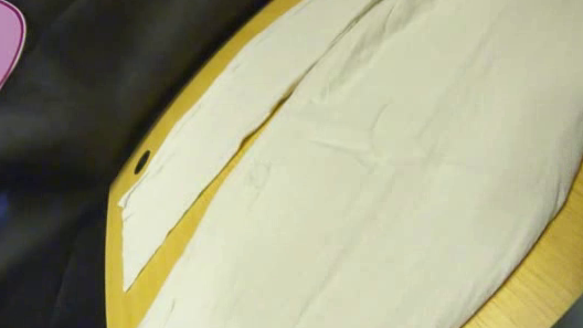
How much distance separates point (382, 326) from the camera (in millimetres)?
148

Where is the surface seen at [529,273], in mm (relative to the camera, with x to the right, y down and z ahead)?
(103, 46, 120)

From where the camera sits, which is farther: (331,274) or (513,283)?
(331,274)

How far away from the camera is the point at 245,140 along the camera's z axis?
1.193ft

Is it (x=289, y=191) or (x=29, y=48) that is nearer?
(x=289, y=191)

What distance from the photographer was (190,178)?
1.342 ft

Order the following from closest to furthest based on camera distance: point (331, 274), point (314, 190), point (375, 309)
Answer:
point (375, 309)
point (331, 274)
point (314, 190)

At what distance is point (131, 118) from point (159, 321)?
0.533m

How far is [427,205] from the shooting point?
0.569 ft

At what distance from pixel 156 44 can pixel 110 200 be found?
1.224 feet

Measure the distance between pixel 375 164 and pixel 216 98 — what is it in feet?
1.124

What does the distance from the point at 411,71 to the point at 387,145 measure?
0.248ft

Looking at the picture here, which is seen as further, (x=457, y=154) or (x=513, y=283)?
(x=457, y=154)

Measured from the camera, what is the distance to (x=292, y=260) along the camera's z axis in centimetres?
21.5

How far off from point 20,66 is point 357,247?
0.672 m

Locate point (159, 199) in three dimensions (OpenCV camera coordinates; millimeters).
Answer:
(-176, 48, 447)

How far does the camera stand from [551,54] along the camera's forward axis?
166 millimetres

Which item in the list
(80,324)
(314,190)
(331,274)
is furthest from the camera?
(80,324)

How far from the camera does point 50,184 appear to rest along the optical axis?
60.9 cm

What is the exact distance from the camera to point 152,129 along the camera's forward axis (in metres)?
0.701

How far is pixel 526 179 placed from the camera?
5.68 inches

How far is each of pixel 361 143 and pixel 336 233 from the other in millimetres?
73

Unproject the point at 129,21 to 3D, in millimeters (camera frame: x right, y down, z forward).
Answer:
(-305, -337, 596)
